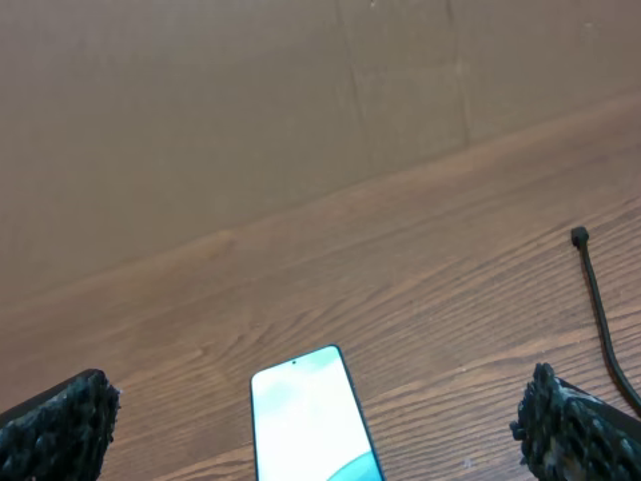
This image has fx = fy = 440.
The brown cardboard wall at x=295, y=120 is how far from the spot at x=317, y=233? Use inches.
6 in
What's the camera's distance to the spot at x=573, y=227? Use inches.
16 in
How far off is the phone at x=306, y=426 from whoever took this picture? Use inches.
11 in
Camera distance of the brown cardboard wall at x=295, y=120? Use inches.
23 in
